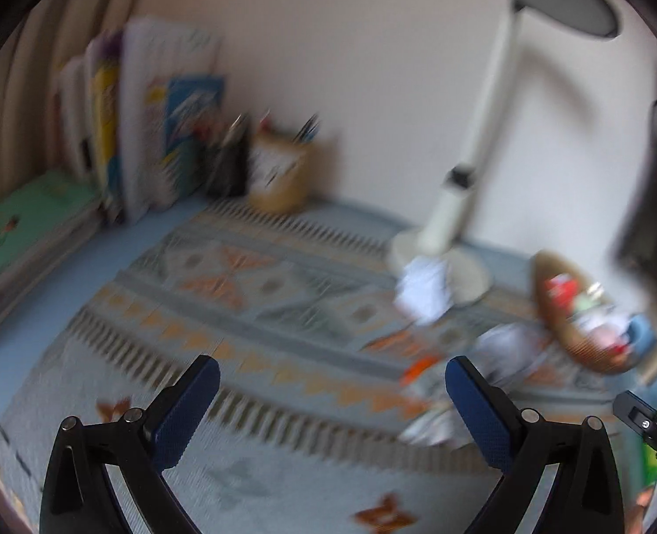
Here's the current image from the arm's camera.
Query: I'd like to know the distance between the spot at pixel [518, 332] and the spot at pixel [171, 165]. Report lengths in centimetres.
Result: 49.7 cm.
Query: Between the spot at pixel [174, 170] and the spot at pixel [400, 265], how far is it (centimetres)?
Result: 36.2 cm.
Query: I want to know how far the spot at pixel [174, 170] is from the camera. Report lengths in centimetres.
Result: 35.1 cm.
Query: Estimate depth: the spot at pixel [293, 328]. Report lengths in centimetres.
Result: 23.7 cm.
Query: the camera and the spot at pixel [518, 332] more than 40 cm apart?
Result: No.
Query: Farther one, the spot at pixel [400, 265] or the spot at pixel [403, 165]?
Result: The spot at pixel [403, 165].
